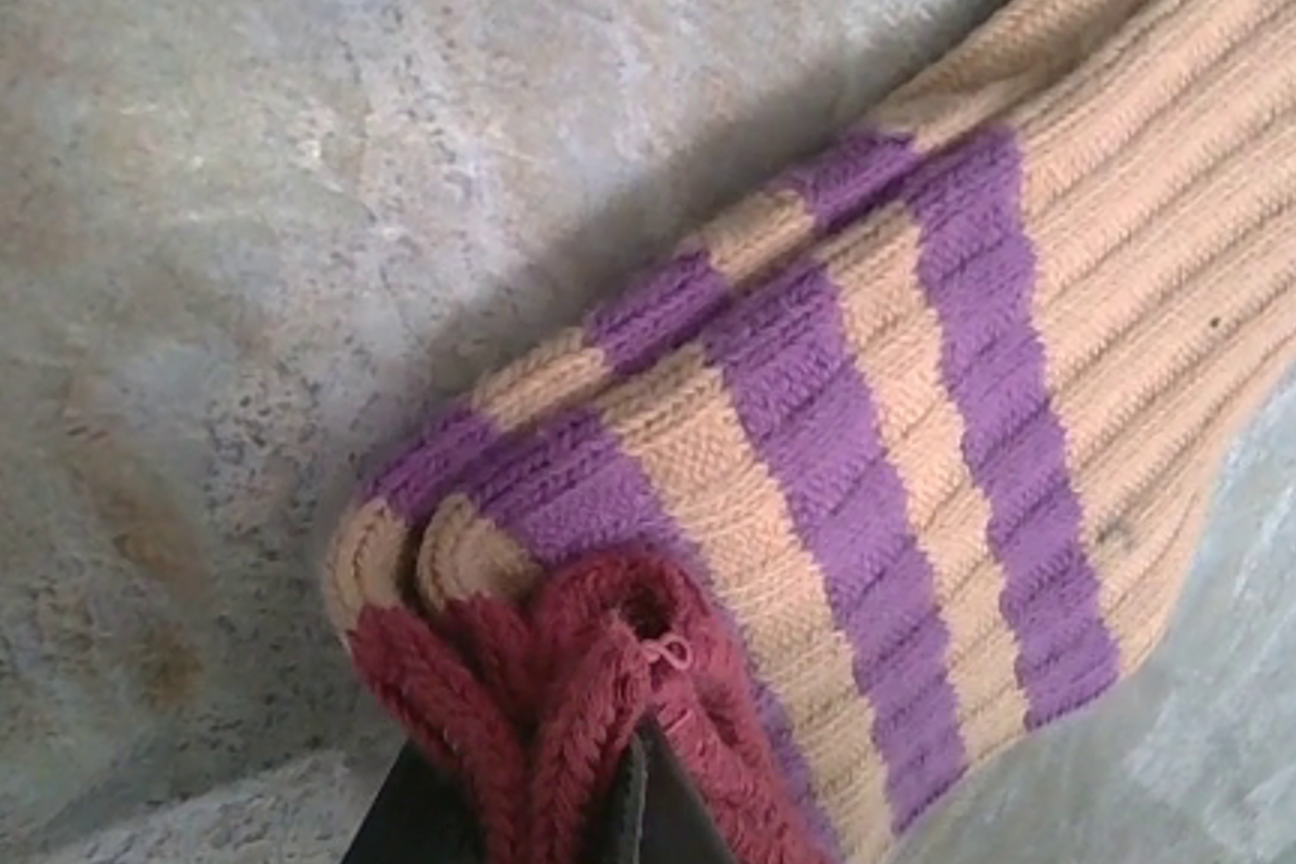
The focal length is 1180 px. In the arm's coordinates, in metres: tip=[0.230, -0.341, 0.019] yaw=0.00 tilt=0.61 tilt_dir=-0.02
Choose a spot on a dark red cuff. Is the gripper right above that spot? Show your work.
Dark red cuff: at (565, 712)
Where the gripper would land: (460, 669)
Offset right in the image ≈ -0.004 m
Offset up in the image ≈ 0.015 m (measured in the arm's xy plane; from this camera angle, the point appears below the landing spot)
Image right, in the arm's axes = (cos(yaw), sin(yaw)) = (cos(0.00), sin(0.00)) = (1.000, 0.000)
Image up, in the arm's axes = (-sin(yaw), cos(yaw)) = (0.000, 1.000)
Move = offset right × image right + offset up × image up = -0.004 × (1.000, 0.000) + 0.015 × (0.000, 1.000) = (-0.004, 0.015) m
New position = tip + move = (0.230, -0.341) + (-0.004, 0.015) = (0.226, -0.326) m
Distance to move = √((-0.004)² + 0.015²) = 0.016 m
Lined up (within 0.02 m)? 0.016 < 0.02, so yes
